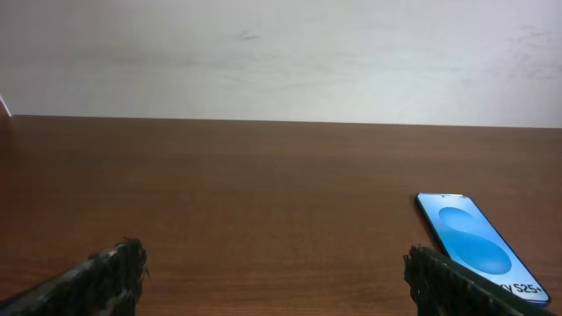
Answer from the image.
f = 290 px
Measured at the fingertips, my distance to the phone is 320 mm.
